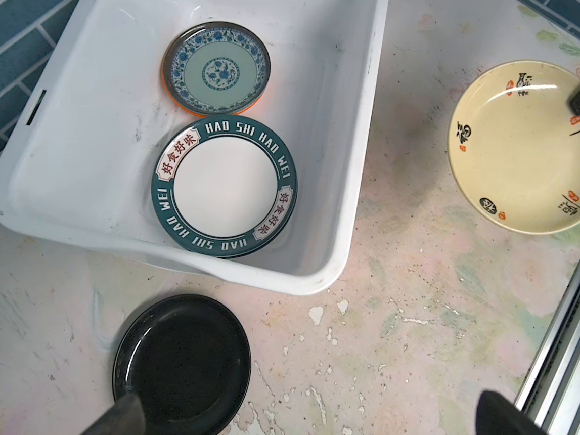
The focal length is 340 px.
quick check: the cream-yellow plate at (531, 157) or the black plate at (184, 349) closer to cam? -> the cream-yellow plate
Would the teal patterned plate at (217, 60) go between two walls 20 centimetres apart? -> yes
